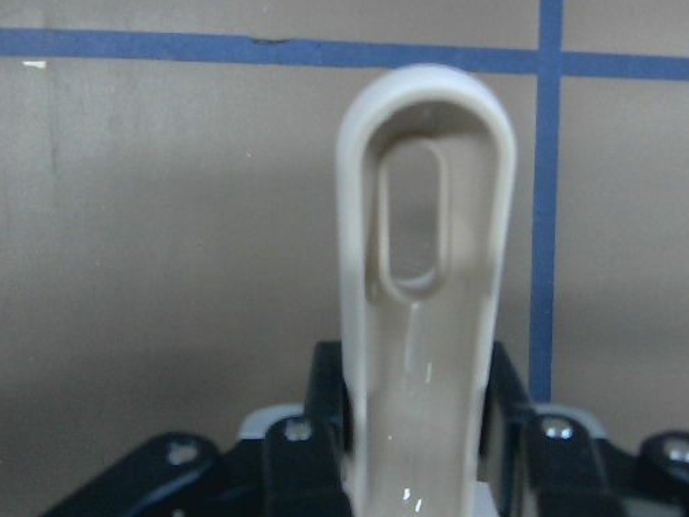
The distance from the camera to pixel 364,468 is 145 millimeters.
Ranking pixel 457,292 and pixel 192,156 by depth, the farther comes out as pixel 192,156.
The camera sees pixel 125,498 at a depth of 94 millimeters.
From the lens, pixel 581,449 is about 101 millimeters away.
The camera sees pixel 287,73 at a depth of 239 millimeters.
